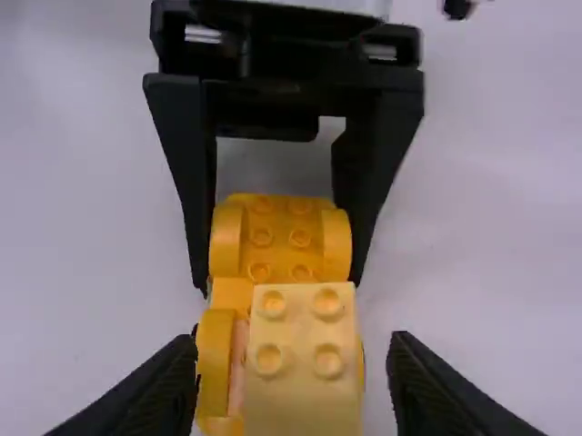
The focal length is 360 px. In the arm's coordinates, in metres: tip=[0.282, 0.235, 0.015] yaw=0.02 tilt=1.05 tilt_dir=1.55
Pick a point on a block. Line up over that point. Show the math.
Block: pixel (302, 363)
Going straight down, the gripper lands at: (292, 361)
Gap right in the image ≈ 0.003 m
Gap up in the image ≈ 0.000 m
Image right, in the arm's axes = (cos(yaw), sin(yaw)) = (cos(0.02), sin(0.02)) = (1.000, 0.020)
Image up, in the arm's axes = (-sin(yaw), cos(yaw)) = (-0.020, 1.000)
Move = gap right × image right + gap up × image up = 0.003 × (1.000, 0.020) + 0.000 × (-0.020, 1.000) = (0.003, 0.000) m
Goal = tip + move = (0.282, 0.235) + (0.003, 0.000) = (0.285, 0.235) m
Distance to move = √(0.003² + 0.000²) = 0.003 m
Lined up to begin with (within 0.02 m)? 0.003 < 0.02, so yes
